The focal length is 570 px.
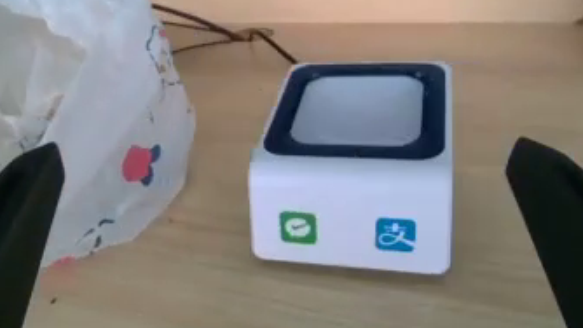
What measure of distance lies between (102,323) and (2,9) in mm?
280

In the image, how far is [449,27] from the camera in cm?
61.4

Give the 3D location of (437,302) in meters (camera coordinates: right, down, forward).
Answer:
(0.070, 0.067, 0.280)

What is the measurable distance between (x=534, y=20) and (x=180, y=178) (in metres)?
0.42

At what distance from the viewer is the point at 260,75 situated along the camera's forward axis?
0.55 meters

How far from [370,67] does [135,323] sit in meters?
0.20

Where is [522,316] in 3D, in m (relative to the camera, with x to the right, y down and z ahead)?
(0.106, 0.070, 0.269)

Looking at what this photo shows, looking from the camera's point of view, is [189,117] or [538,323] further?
[189,117]

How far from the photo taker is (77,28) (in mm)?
430

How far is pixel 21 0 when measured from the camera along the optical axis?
426 mm

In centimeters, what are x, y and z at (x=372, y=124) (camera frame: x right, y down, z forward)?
(4.3, -2.1, 31.2)

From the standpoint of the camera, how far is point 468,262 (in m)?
0.30

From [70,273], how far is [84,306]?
0.03 metres

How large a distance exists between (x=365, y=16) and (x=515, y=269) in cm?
41.0

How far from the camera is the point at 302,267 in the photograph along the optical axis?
308 mm

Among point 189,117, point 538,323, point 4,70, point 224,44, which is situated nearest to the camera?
point 538,323

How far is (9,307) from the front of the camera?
87 mm

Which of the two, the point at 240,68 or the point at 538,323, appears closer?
the point at 538,323

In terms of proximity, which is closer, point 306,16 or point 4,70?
point 4,70

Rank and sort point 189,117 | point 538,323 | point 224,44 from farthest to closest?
point 224,44
point 189,117
point 538,323

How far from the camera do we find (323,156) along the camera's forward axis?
29.1 cm

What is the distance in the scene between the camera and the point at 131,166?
1.076ft

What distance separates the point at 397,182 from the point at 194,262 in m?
0.12
